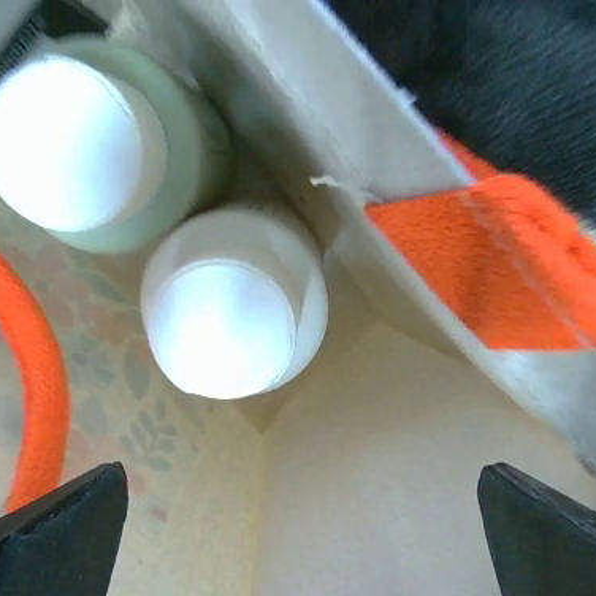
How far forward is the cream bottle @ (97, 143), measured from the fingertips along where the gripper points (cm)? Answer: 8.3
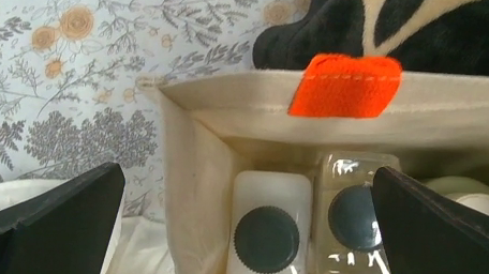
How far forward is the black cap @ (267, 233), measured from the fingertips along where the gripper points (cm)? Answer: 1.5
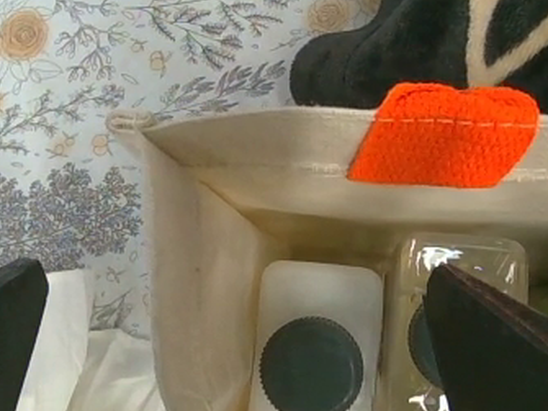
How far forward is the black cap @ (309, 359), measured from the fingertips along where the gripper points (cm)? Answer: 1.4
